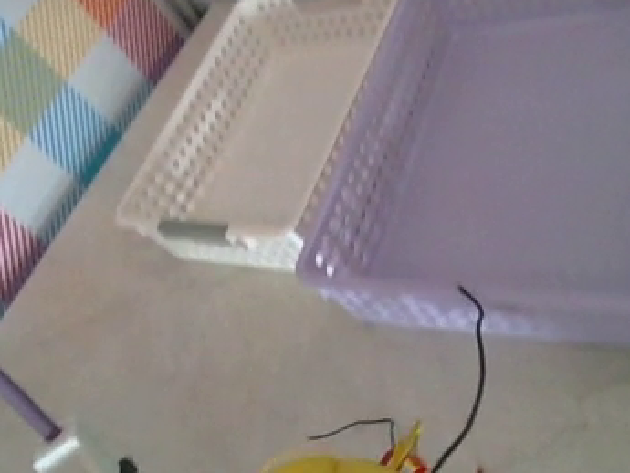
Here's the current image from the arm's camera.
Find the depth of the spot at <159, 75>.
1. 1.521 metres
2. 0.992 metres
2
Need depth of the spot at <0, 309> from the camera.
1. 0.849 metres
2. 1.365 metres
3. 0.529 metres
1
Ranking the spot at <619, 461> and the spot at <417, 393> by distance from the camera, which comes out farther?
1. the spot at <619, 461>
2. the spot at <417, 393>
2
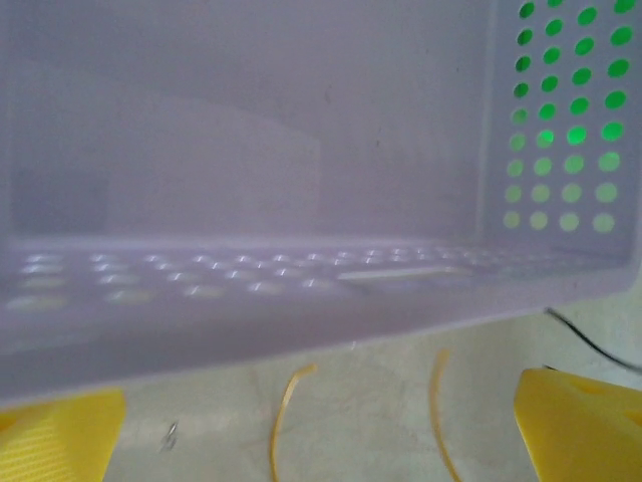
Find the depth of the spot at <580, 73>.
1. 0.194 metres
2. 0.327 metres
1
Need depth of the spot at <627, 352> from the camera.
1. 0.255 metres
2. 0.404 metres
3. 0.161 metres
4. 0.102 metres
2
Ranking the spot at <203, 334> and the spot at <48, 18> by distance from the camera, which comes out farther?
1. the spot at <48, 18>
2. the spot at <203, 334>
1
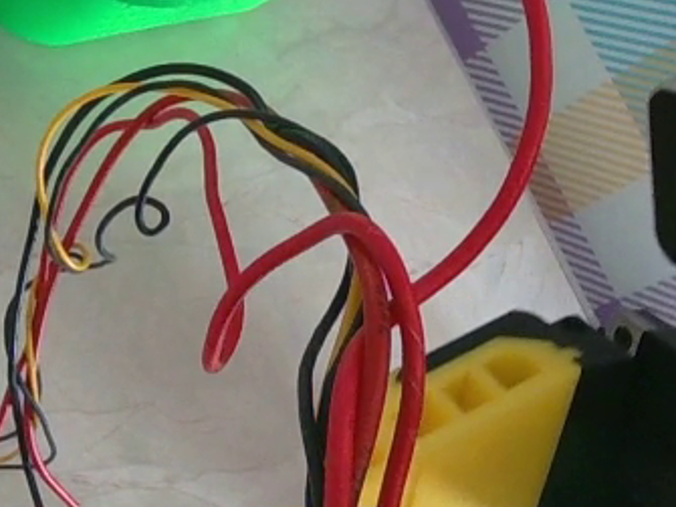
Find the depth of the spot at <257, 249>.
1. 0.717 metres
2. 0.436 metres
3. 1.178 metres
2
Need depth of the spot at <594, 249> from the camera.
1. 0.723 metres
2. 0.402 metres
1
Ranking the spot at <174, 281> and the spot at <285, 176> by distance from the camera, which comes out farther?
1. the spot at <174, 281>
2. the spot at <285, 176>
2
